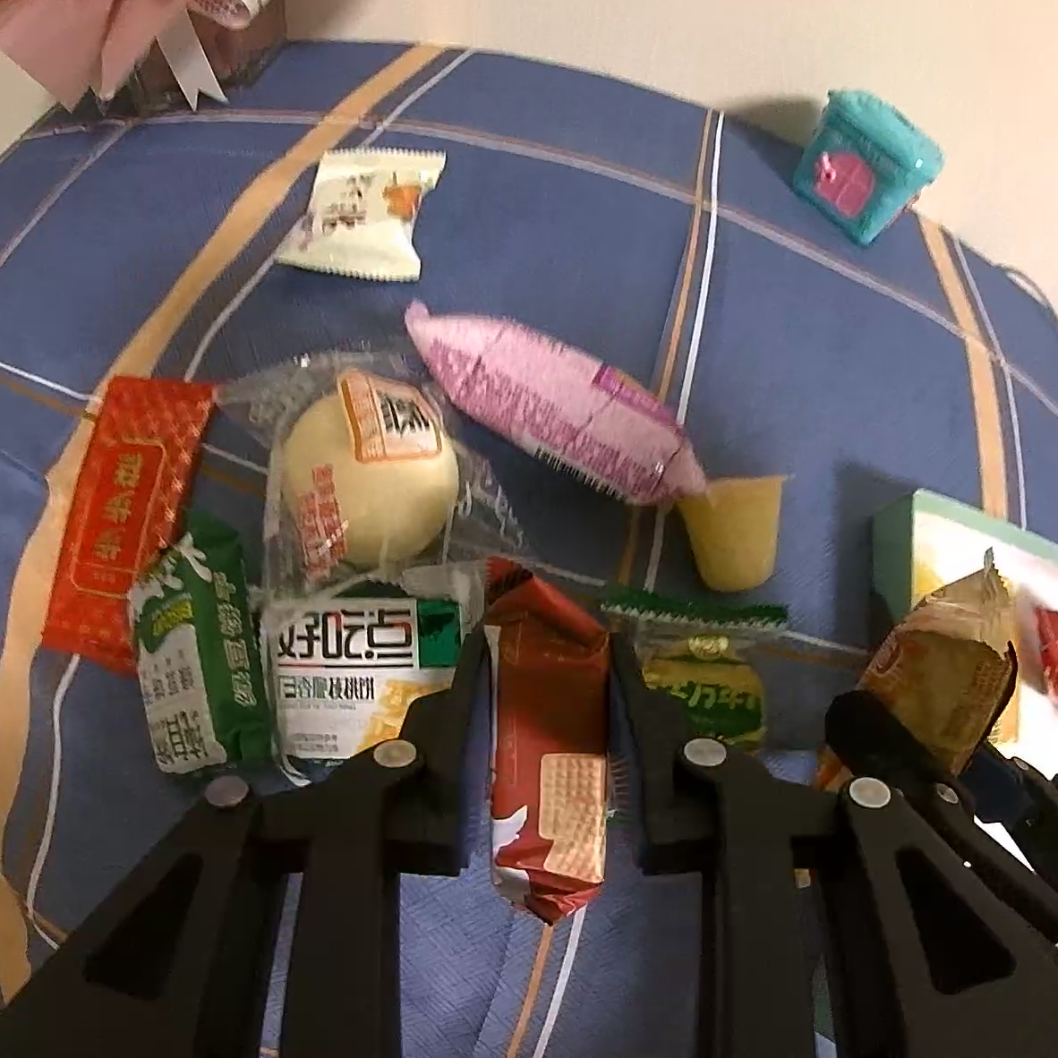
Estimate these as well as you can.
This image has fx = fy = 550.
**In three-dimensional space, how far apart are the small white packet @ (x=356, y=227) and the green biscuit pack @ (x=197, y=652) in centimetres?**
17.9 centimeters

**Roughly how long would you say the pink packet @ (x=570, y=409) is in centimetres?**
9.7 centimeters

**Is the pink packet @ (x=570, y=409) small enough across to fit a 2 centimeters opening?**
No

